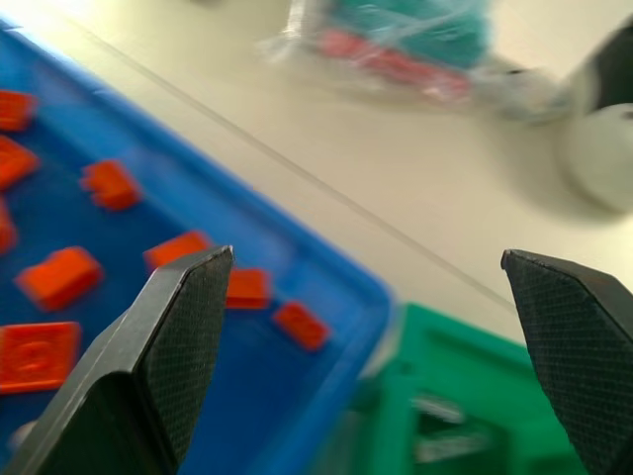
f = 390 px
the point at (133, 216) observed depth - 24.8 cm
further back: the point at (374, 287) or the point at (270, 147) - the point at (270, 147)
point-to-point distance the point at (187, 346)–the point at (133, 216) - 20.1 cm
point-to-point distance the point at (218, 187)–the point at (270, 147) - 10.0 cm
